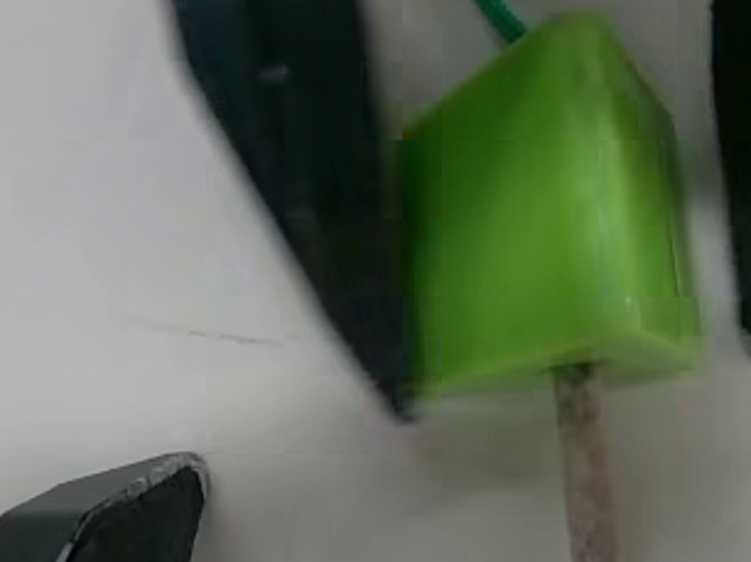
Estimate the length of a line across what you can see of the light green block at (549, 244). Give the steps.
Actual span ≈ 3.0 cm
Edge pixels: (530, 34), (561, 364)
Apparent span = √((561 - 530)² + (364 - 34)²) = 331 px
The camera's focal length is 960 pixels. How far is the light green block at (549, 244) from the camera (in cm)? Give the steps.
Distance from the camera = focal length × actual span / apparent span = 960 × 3.0 / 331 = 8.7 cm
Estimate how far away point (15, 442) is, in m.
0.10
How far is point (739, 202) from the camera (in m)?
0.10
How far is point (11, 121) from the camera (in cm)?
10.6
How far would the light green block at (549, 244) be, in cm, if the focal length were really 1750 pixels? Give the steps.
Distance from the camera = focal length × actual span / apparent span = 1750 × 3.0 / 331 = 15.9 cm
